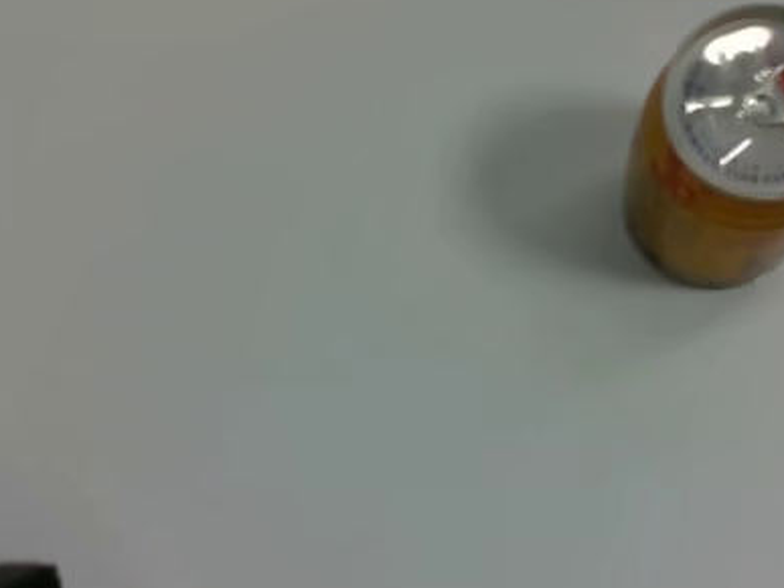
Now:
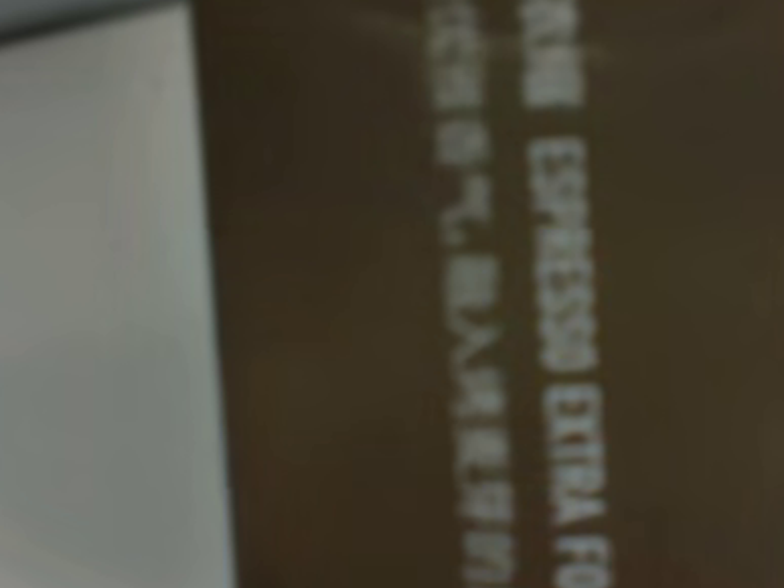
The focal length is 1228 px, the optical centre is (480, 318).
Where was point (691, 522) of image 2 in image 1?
out of view
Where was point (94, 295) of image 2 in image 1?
[104, 3]
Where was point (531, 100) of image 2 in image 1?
out of view
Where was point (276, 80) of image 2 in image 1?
out of view
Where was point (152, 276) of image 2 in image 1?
out of view
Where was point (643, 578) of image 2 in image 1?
out of view
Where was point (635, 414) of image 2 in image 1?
out of view
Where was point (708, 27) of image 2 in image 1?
out of view
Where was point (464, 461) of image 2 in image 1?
out of view
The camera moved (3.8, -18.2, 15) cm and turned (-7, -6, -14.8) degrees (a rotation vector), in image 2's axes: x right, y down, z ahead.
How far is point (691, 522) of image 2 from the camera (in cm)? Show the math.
Same point in image 1: out of view, so can't triangulate
Estimated depth ≈ 7.4 cm
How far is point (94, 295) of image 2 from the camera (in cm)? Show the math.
Same point in image 1: (104, 3)
Lens distortion: small
With the camera's turn undone = (104, 3) rotated by (7, 6, 14.8) degrees = (340, -225)
Shift in y = -225 - 295 = -520 px
Pixels from centre = -225 - 318 = -543 px
Depth = (focal length * move down - pixels from centre * move ahead) / shift = (1228 * (-18.2) - (-543) * 15) / (-520) = (-22349.6 - (-8145)) / (-520) = -14204.6 / (-520) = 27.3 cm
